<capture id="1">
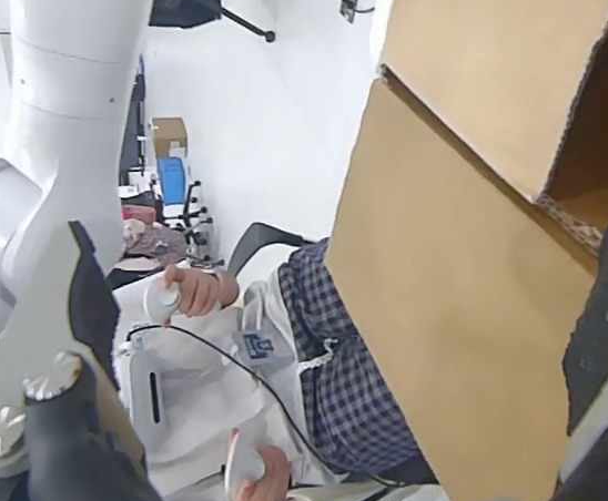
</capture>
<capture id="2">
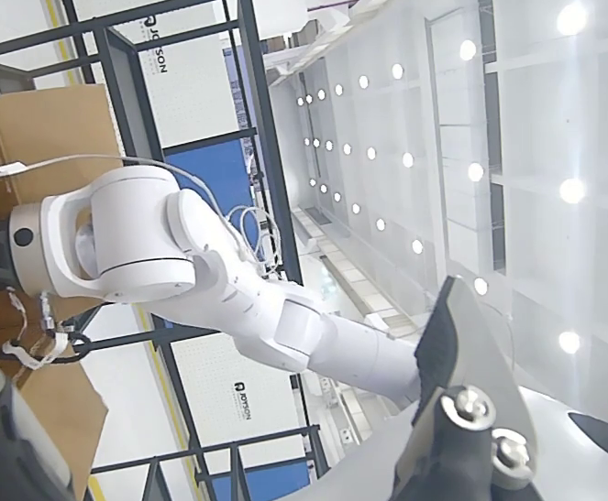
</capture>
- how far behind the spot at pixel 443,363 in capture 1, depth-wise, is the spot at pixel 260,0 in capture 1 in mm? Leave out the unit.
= 2276
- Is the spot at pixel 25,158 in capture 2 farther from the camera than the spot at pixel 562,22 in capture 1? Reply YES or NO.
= YES
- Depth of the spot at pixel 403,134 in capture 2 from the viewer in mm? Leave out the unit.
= 7024
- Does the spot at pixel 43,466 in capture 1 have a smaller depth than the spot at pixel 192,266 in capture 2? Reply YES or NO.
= YES
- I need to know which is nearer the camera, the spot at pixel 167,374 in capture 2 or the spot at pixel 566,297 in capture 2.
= spot at pixel 167,374 in capture 2
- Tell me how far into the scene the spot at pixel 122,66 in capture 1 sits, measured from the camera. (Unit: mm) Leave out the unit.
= 374
